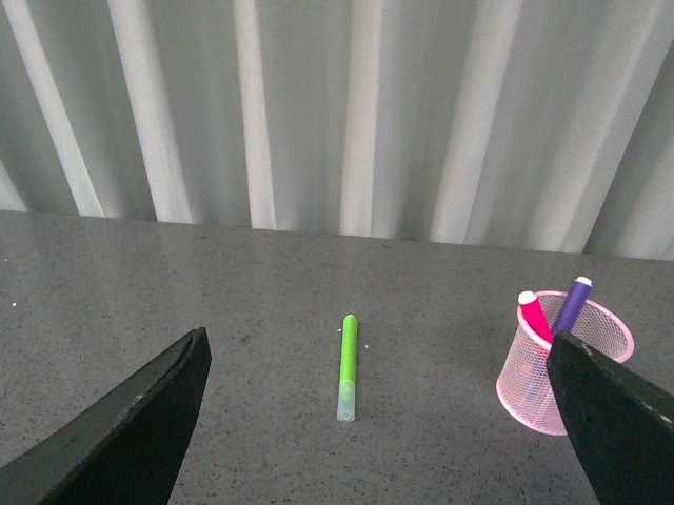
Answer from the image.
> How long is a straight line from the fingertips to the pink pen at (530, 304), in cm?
It's 31.9 centimetres.
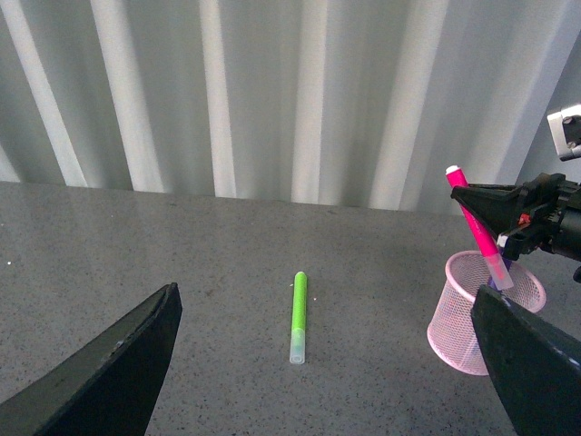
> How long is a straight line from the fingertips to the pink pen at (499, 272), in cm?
It's 30.6 centimetres.
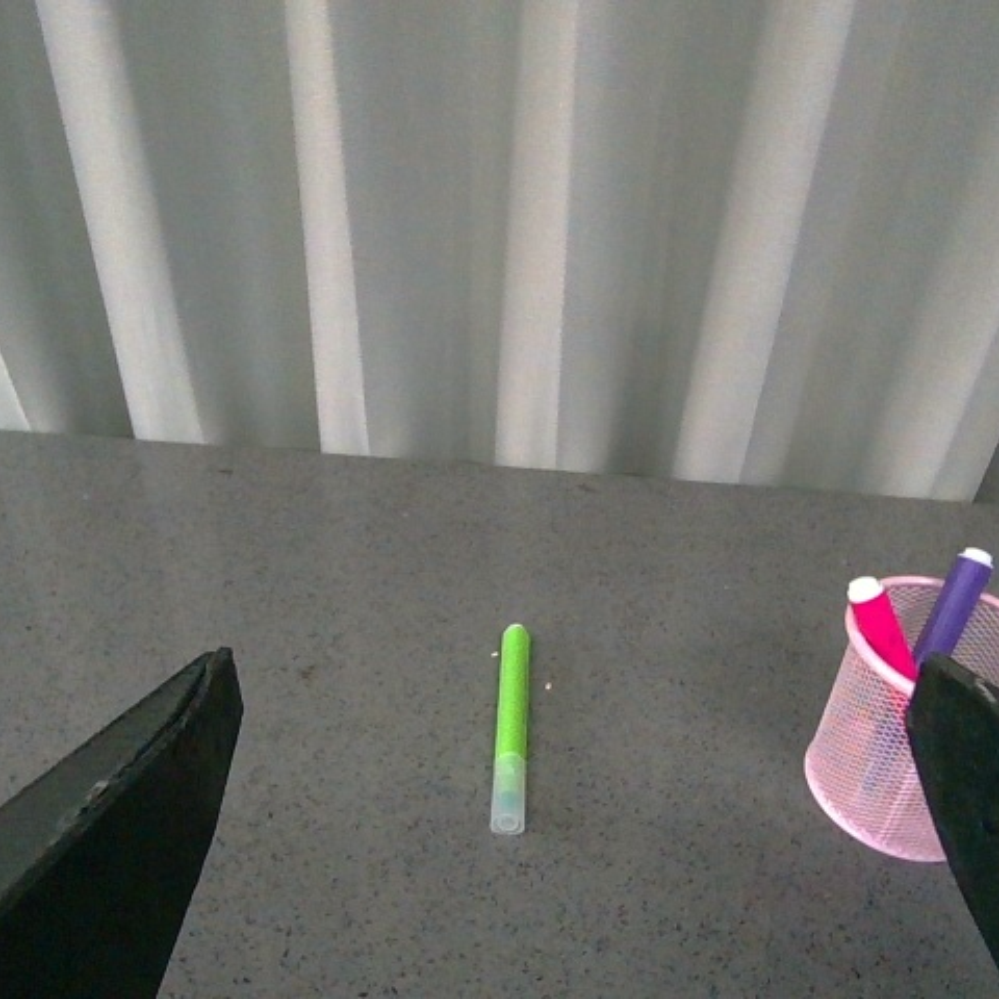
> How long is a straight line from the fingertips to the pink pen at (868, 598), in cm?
It's 32.0 centimetres.
